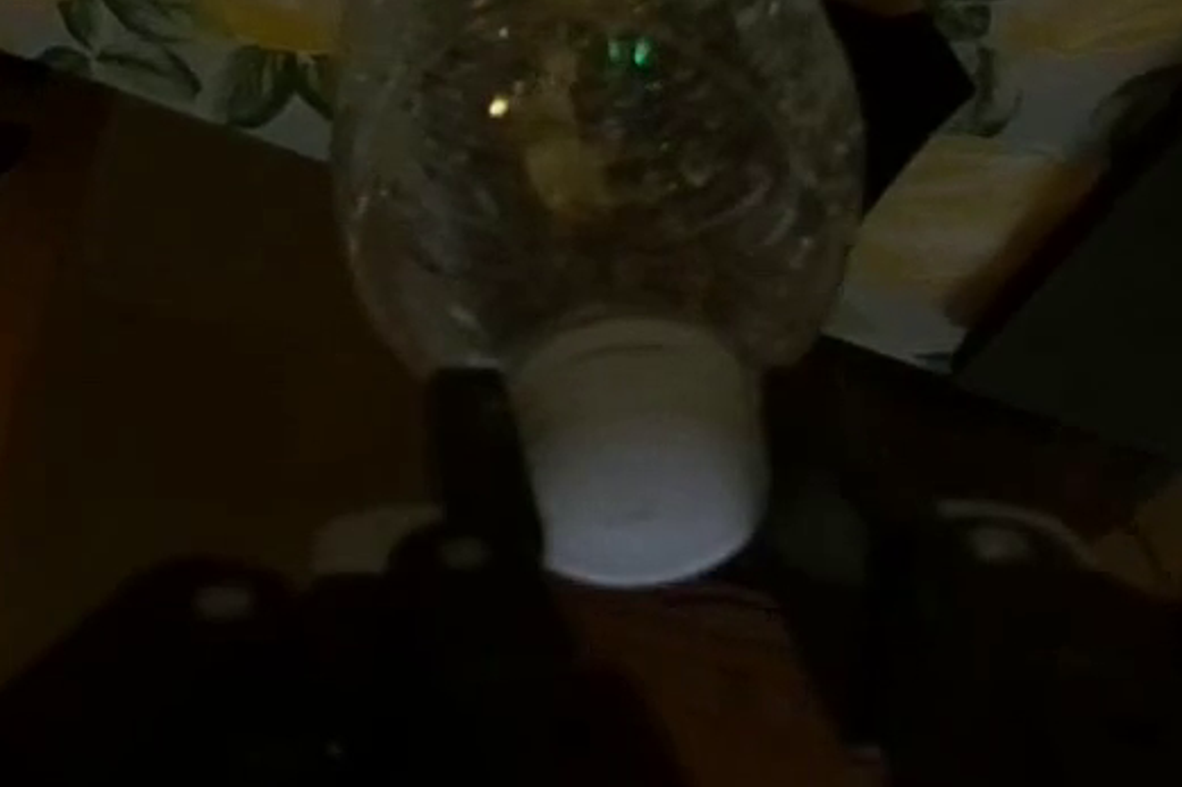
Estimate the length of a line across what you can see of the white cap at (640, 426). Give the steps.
True size ≈ 2.6 cm
Edges: (618, 320), (674, 579)
Size in the image = √((674 - 618)² + (579 - 320)²) = 265 px
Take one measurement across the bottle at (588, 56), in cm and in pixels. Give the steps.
True size ≈ 6.0 cm
Edges: (343, 56), (840, 56)
Size in the image = 840 - 343 = 497 px
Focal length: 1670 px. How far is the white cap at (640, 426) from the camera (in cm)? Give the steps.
Depth = focal length × true size / size in the image = 1670 × 2.6 / 265 = 16.4 cm
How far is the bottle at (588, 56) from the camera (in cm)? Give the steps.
Depth = focal length × true size / size in the image = 1670 × 6.0 / 497 = 20.2 cm
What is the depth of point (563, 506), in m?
0.162
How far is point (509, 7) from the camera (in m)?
0.194
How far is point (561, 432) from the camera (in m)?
0.162
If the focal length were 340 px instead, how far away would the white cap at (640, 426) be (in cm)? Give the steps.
Depth = focal length × true size / size in the image = 340 × 2.6 / 265 = 3.3 cm
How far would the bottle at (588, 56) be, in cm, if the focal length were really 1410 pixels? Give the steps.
Depth = focal length × true size / size in the image = 1410 × 6.0 / 497 = 17.0 cm
